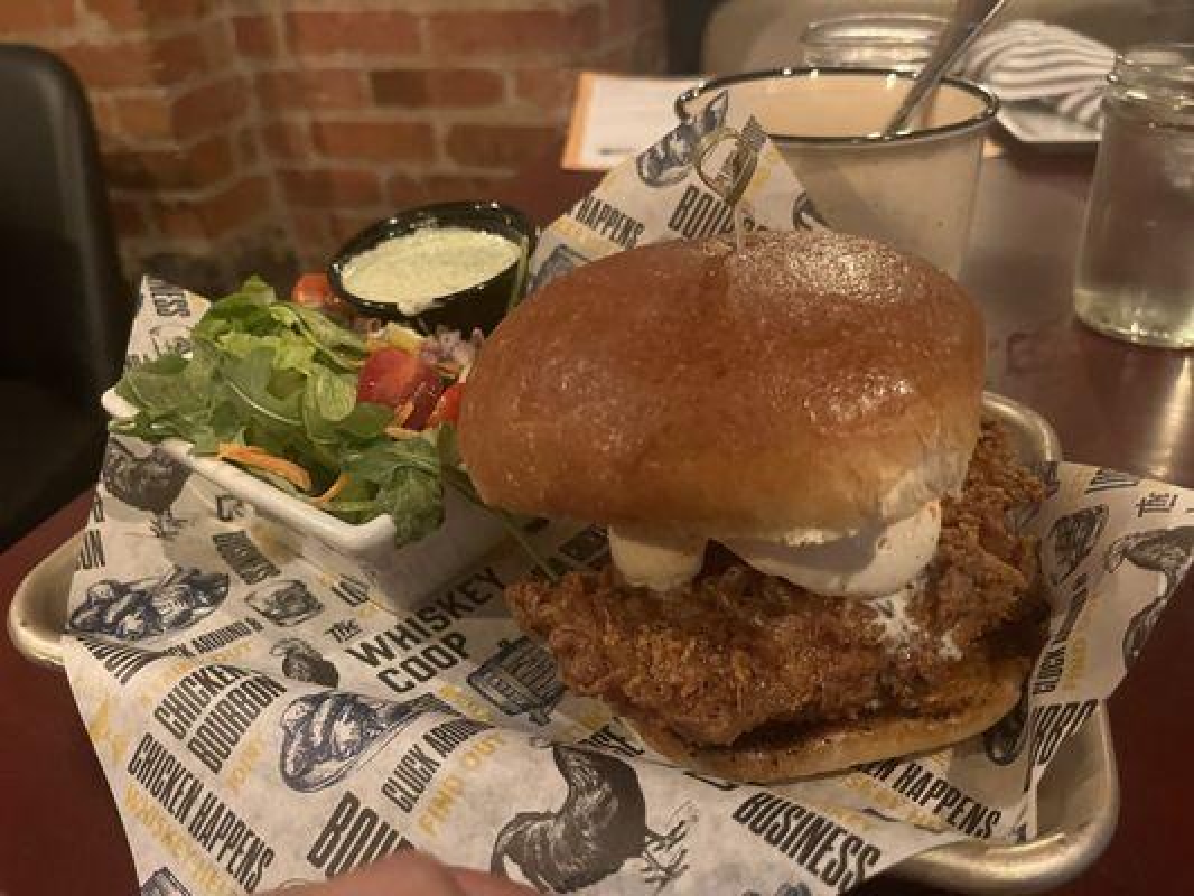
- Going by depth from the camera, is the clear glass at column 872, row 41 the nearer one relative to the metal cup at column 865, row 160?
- no
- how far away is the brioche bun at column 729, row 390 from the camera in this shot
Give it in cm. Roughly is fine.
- Estimated at 41 centimeters.
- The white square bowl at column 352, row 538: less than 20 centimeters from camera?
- no
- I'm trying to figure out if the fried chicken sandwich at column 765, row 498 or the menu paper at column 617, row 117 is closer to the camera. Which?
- The fried chicken sandwich is the nearer one.
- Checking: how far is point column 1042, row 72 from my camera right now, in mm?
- Around 750 millimeters.
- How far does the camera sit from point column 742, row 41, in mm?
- I'd estimate 1017 millimeters.
